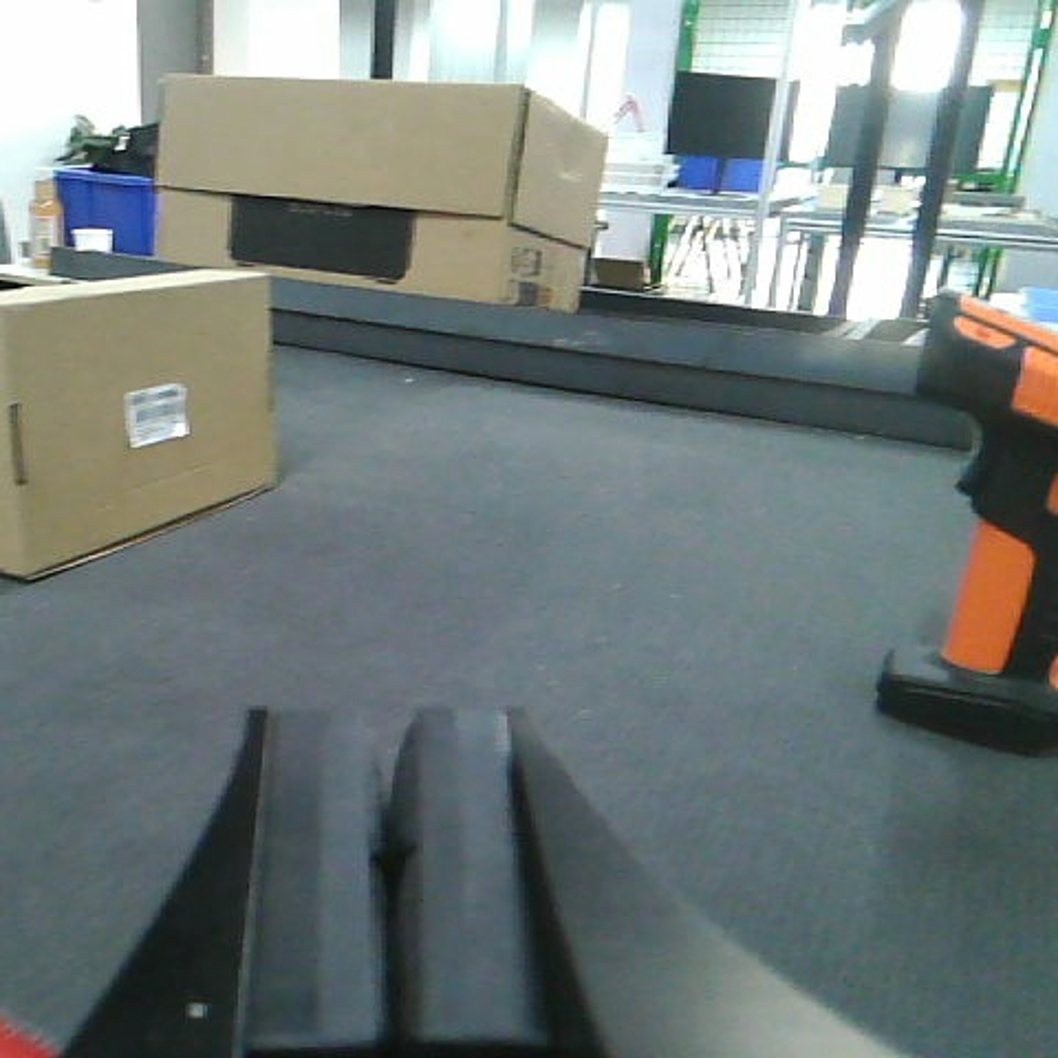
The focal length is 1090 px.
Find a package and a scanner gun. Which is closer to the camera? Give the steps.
Package: at (104, 413), depth ~ 61.3 cm
Scanner gun: at (1006, 532), depth ~ 45.7 cm
Comparison: 45.7 < 61.3
Answer: scanner gun
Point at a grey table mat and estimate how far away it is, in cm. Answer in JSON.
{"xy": [567, 571], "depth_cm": 63.2}
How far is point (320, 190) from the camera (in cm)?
128.4
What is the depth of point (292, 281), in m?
1.256
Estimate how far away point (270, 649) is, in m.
0.524
